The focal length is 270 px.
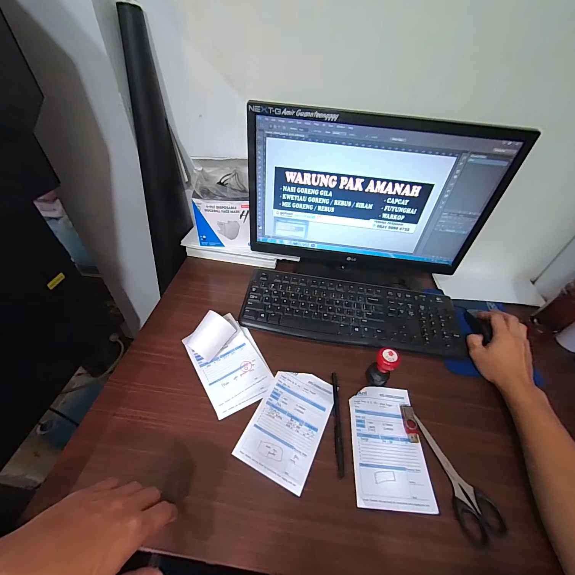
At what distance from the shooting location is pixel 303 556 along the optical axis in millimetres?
311

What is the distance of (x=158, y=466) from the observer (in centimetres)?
35.8

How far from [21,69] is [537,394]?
87.0 cm

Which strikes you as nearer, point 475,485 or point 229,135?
point 475,485

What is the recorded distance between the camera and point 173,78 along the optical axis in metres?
0.484

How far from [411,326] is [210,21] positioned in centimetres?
64.9

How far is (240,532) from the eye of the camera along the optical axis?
0.323 m

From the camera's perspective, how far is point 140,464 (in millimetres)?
357

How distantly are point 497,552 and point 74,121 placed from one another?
1033 millimetres

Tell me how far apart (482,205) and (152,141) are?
62.8cm

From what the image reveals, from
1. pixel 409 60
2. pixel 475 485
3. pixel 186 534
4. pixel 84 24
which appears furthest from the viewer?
pixel 409 60

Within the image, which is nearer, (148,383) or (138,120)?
(148,383)

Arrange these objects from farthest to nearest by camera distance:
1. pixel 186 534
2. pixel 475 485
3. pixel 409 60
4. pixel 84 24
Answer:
pixel 409 60 → pixel 84 24 → pixel 475 485 → pixel 186 534

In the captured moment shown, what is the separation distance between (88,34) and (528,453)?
36.09 inches

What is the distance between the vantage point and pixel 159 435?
387 millimetres

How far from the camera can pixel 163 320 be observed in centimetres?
51.4

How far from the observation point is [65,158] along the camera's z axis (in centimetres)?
61.5

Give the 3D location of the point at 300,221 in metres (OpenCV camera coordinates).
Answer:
(0.025, -0.132, 0.529)

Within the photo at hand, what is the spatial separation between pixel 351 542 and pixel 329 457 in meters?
0.089

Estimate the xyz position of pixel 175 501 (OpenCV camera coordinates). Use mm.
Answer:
(-140, 269, 333)

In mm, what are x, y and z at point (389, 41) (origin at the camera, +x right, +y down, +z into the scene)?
(230, -555, 598)

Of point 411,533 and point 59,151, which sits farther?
point 59,151

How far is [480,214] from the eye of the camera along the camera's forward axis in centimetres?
47.6
